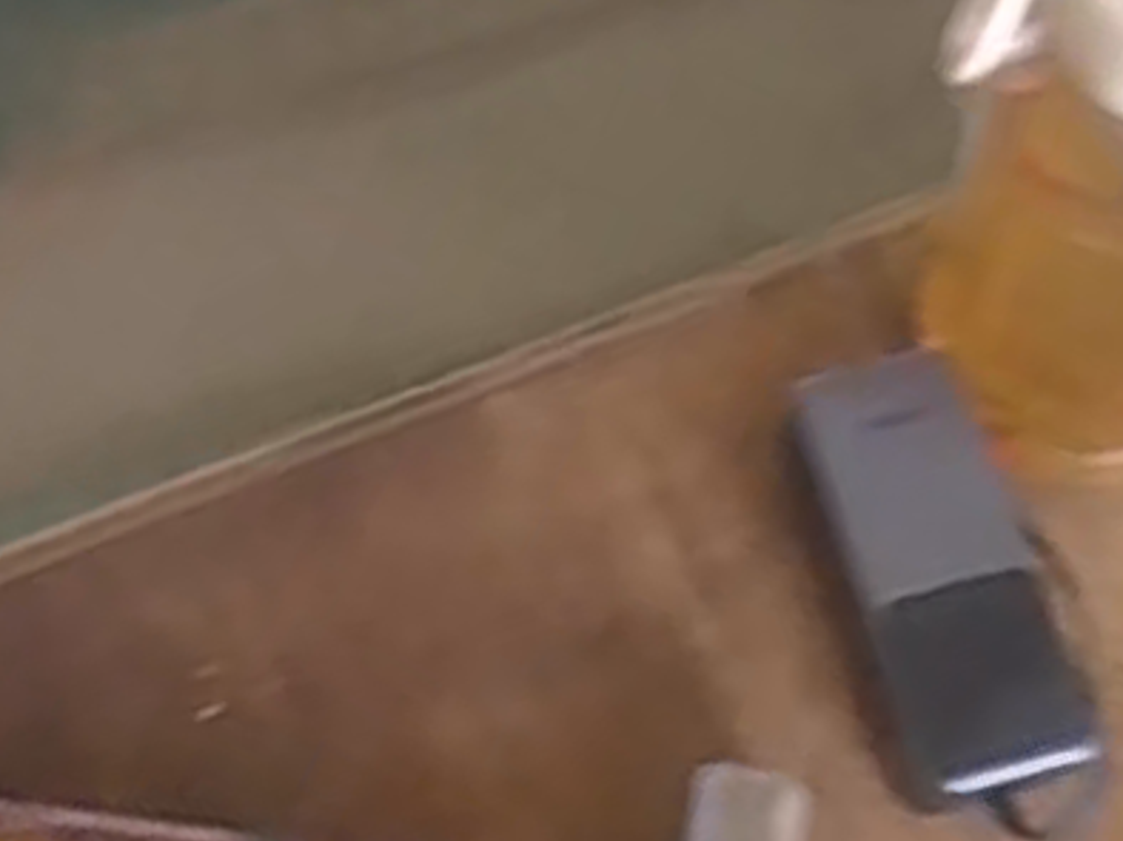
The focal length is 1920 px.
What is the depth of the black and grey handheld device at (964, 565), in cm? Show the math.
Edge pixels: (881, 357), (1022, 834)
Physical size ≈ 15.0 cm
Apparent size = sqrt((1022 - 881)^2 + (834 - 357)^2) = 497 px
Depth = focal length * physical size / apparent size = 1920 * 15.0 / 497 = 57.9 cm
